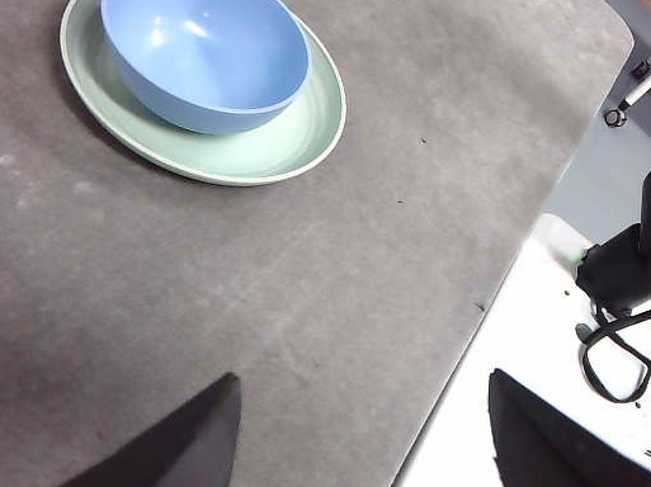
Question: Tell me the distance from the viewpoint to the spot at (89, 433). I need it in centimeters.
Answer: ~30.1 cm

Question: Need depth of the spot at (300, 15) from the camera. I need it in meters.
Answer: ~0.531 m

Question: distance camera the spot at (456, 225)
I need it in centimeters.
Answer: ~48.4 cm

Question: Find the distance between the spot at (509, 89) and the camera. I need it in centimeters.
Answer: ~61.9 cm

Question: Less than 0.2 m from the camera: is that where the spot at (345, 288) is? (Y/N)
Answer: N

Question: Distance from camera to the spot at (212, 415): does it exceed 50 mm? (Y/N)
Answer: Y

